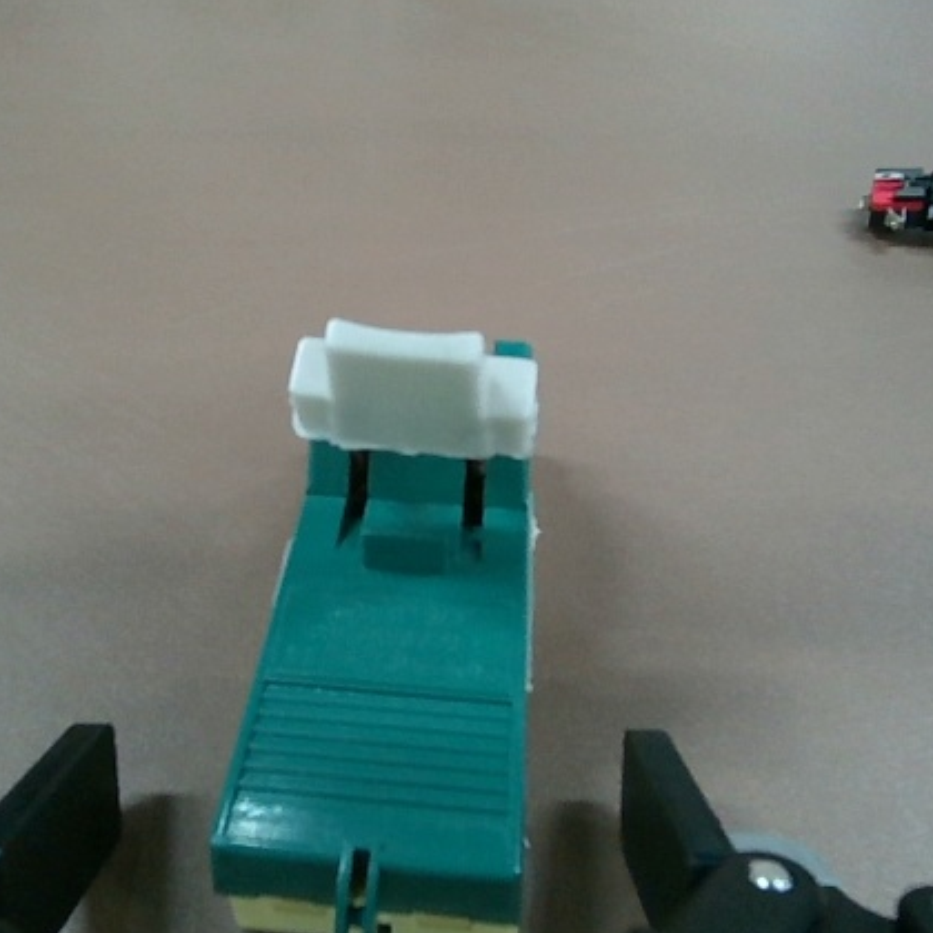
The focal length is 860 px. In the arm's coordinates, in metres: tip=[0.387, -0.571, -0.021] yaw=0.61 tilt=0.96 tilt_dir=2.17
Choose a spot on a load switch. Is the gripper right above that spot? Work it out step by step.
Load switch: pixel (383, 756)
Going straight down, the gripper lands at: (368, 779)
Error right in the image: about 0.005 m
Error up in the image: about -0.018 m, ignoring height (the point only appears above the landing spot because of the viewpoint)
Image right, in the arm's axes = (cos(yaw), sin(yaw)) = (cos(0.61), sin(0.61)) = (0.820, 0.573)
Image up, in the arm's axes = (-sin(yaw), cos(yaw)) = (-0.573, 0.820)
Move = error right * image right + error up * image up = 0.005 * (0.820, 0.573) + (-0.018) * (-0.573, 0.820) = (0.014, -0.012) m
Goal = tip + move = (0.387, -0.571) + (0.014, -0.012) = (0.401, -0.583) m
Length of the move = sqrt(0.014^2 + (-0.012)^2) = 0.018 m
Lined up (within 0.02 m)? 0.018 < 0.02, so yes
